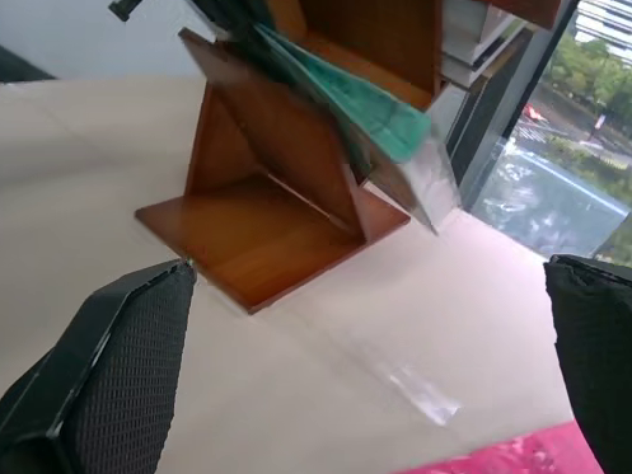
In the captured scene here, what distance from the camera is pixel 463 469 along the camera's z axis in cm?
32.1

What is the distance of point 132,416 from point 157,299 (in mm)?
20

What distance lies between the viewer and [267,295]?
423mm

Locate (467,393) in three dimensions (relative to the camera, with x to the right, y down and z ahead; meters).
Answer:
(0.119, 0.123, 0.394)

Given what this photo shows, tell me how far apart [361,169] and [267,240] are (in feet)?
0.37

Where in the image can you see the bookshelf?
(267, 219)

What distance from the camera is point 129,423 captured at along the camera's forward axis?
0.07m

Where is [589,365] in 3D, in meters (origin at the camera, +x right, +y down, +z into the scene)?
(0.046, 0.022, 0.084)

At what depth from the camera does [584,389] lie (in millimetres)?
85

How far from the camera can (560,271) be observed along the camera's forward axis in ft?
0.32

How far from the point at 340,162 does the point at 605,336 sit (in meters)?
0.34

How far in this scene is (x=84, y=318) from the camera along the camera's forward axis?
0.241ft

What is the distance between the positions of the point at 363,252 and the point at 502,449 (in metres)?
0.23

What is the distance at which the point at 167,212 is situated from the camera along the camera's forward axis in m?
0.47

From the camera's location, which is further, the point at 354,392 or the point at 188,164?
the point at 188,164

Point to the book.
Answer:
(349, 98)

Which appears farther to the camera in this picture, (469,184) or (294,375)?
(469,184)

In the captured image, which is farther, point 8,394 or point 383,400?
point 383,400

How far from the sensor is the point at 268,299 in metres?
0.42
